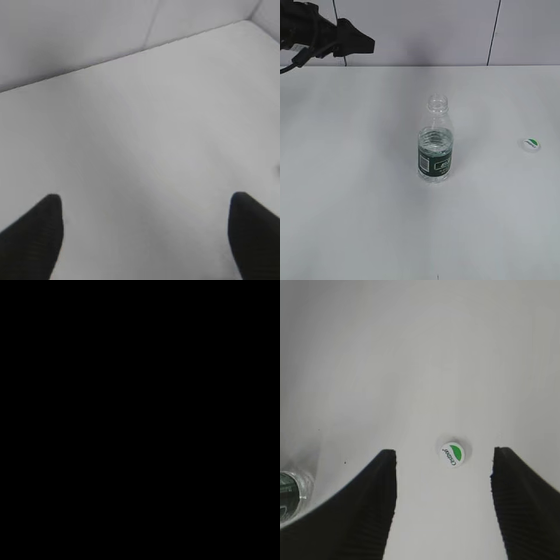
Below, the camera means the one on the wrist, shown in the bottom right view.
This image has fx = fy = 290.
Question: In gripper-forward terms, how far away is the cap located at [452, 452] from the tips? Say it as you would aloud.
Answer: Seven inches

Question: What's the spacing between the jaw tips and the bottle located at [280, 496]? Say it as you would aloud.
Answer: Ten inches

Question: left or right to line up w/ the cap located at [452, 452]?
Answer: Right

